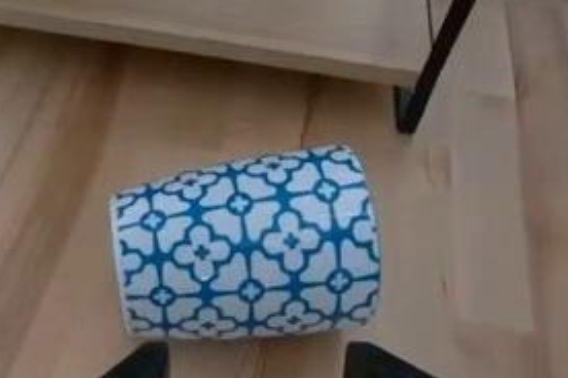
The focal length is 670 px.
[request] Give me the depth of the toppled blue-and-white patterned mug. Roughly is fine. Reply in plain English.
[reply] Close to 26 centimetres.
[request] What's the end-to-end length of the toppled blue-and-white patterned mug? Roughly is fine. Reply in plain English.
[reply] Looks like 11 centimetres.
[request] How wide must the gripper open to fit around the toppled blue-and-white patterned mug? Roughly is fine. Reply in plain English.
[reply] Probably around 7 centimetres.
